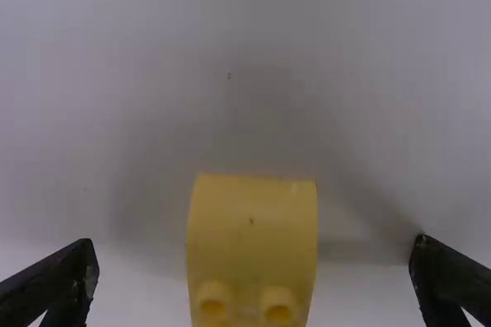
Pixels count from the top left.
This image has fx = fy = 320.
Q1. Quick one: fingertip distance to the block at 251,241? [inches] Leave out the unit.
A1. 0.8

